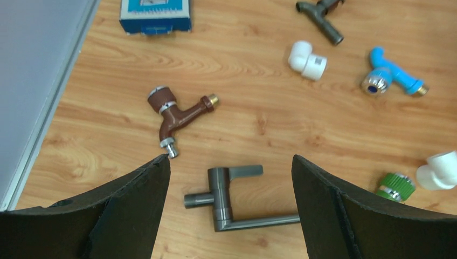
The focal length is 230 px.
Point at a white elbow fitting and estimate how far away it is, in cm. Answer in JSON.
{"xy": [306, 63], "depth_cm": 36.7}
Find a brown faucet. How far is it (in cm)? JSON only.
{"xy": [178, 118], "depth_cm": 34.2}
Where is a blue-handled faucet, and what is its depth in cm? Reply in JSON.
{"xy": [387, 73], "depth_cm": 36.8}
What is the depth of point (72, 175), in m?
0.34
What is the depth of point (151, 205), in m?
0.11
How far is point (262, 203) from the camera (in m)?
0.34
